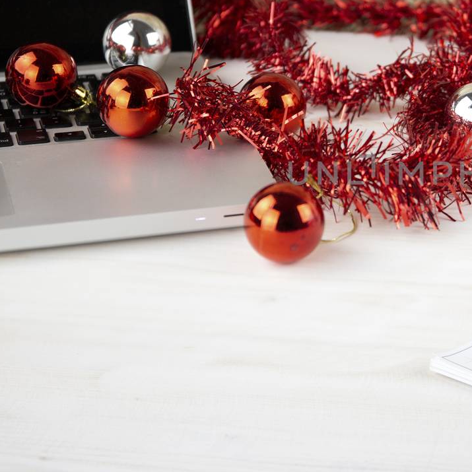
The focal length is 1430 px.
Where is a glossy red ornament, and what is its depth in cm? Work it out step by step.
Position in the image: (284, 222)
Opposite edges: (263, 187), (305, 255)
Size in the image = sqrt((305 - 263)^2 + (255 - 187)^2) = 80 px
Actual size: about 3.6 cm
Distance from the camera = focal length * actual size / size in the image = 1430 * 3.6 / 80 = 64.3 cm
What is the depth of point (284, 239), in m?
0.644
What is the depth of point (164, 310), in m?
0.628
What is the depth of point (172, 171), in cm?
70.8
